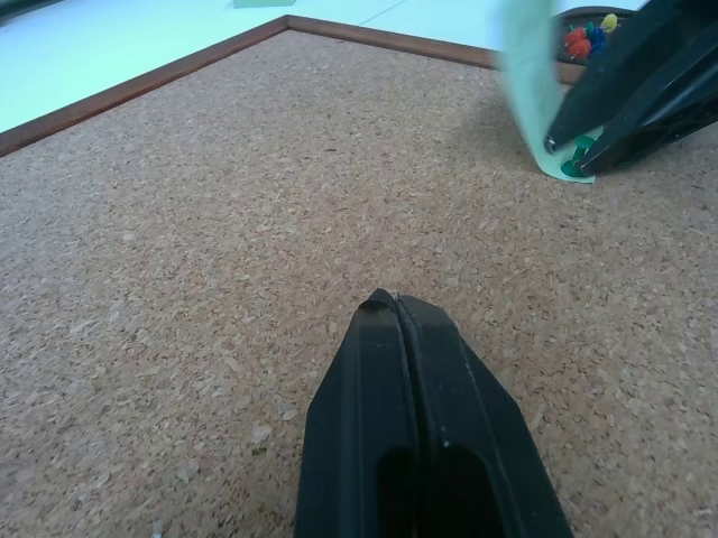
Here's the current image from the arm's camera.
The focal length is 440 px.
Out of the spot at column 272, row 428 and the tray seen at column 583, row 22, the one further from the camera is the tray seen at column 583, row 22.
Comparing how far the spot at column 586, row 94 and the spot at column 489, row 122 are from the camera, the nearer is the spot at column 586, row 94.
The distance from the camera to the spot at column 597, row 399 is 3.7 inches.
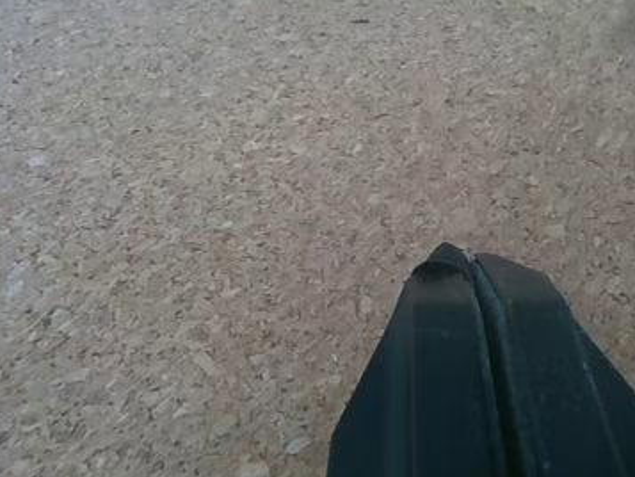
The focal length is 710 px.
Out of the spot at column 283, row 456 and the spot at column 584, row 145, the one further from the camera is the spot at column 584, row 145.
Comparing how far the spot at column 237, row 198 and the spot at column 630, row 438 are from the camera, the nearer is the spot at column 630, row 438.
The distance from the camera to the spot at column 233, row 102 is 6.1 inches.
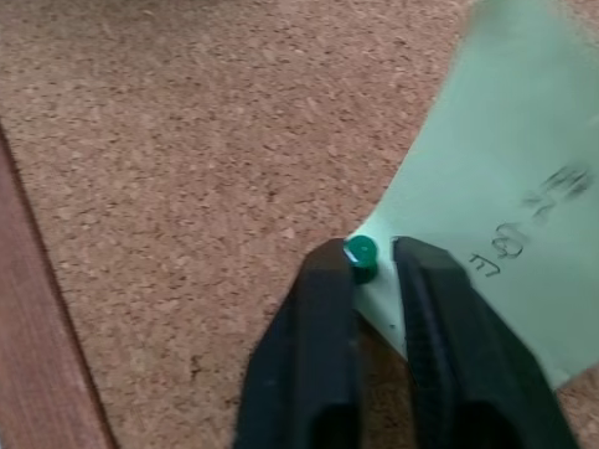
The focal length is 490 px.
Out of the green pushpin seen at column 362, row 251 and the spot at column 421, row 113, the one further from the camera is the spot at column 421, row 113.
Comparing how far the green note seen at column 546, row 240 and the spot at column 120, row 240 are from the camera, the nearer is the green note seen at column 546, row 240.
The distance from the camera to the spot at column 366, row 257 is 3.9 inches.
